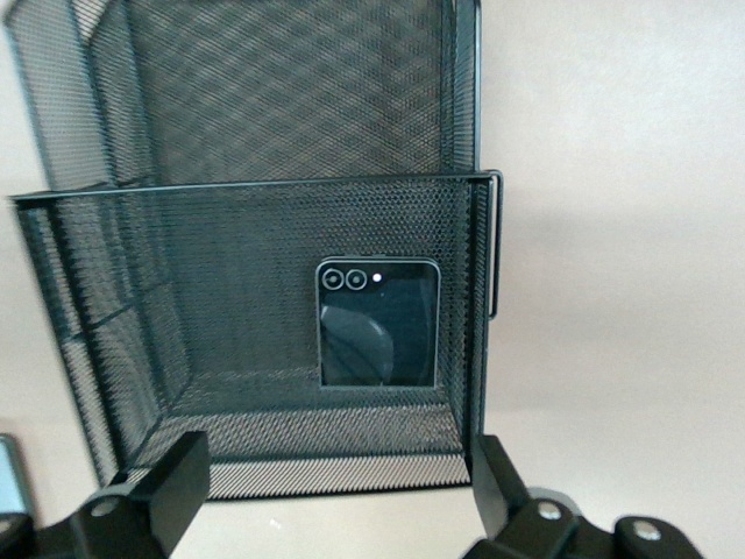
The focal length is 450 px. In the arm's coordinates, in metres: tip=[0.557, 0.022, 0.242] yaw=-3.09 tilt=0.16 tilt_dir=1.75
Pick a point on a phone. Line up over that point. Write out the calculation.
Phone: pixel (378, 303)
Spot straight below the gripper: (351, 330)
Error right in the picture: about 0.016 m
Error up in the picture: about 0.017 m
Picture right, in the arm's axes = (cos(yaw), sin(yaw)) = (cos(-3.09), sin(-3.09)) = (-0.999, -0.052)
Picture up, in the arm's axes = (-sin(yaw), cos(yaw)) = (0.052, -0.999)
Move = error right * picture right + error up * picture up = 0.016 * (-0.999, -0.052) + 0.017 * (0.052, -0.999) = (-0.015, -0.018) m
New position = tip + move = (0.557, 0.022) + (-0.015, -0.018) = (0.542, 0.004) m
Distance to move = sqrt((-0.015)^2 + (-0.018)^2) = 0.023 m
Lined up before moving (within 0.02 m)? 0.023 >= 0.02, so no
